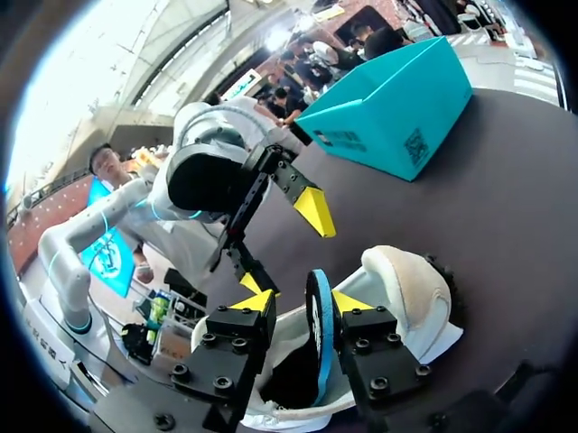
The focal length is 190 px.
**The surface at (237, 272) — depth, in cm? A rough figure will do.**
20

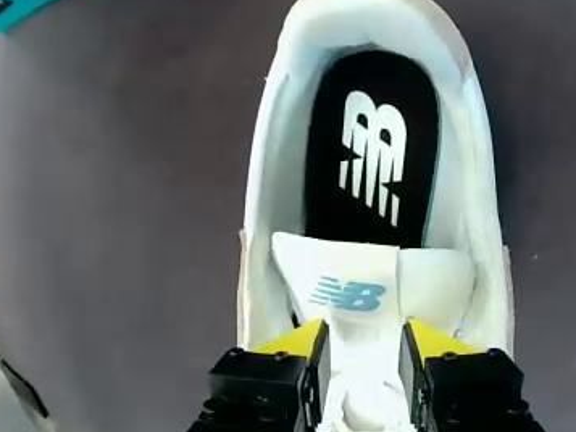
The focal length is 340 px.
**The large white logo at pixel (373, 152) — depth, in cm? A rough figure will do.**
14

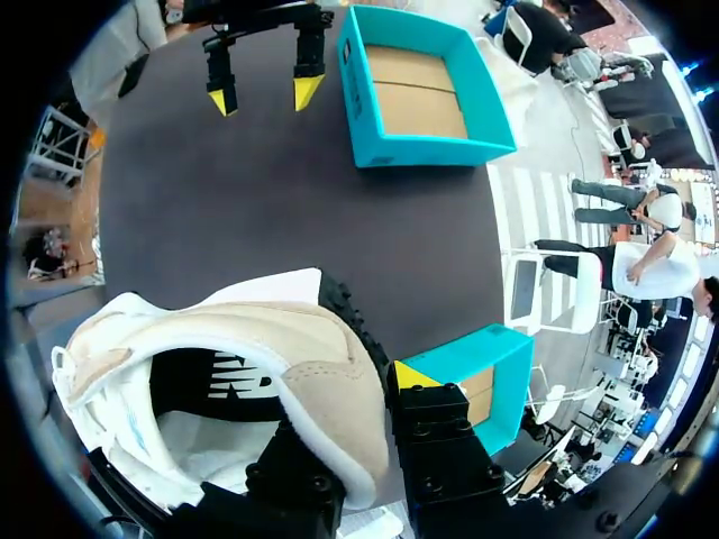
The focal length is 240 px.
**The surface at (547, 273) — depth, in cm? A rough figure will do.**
178

